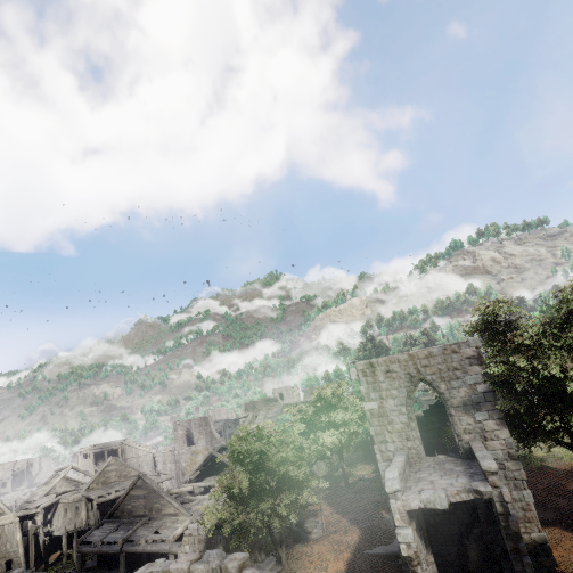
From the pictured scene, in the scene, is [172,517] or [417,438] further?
[172,517]

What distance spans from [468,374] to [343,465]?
17112mm

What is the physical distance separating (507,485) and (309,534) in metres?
12.7

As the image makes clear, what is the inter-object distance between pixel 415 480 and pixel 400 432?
11.5 ft

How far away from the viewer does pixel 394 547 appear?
19.3 m

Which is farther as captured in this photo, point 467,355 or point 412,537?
point 467,355

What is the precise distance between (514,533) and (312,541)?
12.5 meters

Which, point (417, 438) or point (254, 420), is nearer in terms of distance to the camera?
point (417, 438)

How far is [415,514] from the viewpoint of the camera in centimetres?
1433

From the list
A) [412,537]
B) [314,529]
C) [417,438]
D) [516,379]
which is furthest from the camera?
[314,529]

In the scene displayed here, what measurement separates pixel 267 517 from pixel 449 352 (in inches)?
485

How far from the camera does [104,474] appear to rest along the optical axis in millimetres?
41965

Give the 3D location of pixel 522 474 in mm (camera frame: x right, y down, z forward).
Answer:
(10184, 8338, 16108)

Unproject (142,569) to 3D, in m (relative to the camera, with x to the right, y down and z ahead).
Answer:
(-4.23, 8.38, 10.05)

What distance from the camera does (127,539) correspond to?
23800 mm

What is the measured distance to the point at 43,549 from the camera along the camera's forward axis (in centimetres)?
3337

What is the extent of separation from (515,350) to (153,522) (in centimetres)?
2613

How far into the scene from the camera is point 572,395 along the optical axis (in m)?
15.5

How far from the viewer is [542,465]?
25.1m

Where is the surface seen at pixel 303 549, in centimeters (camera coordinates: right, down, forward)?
(92, 1518, 2012)

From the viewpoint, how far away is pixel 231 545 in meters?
18.3

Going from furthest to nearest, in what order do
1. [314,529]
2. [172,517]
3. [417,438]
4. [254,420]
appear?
[254,420] > [172,517] > [314,529] > [417,438]

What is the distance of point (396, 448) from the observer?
1809 centimetres
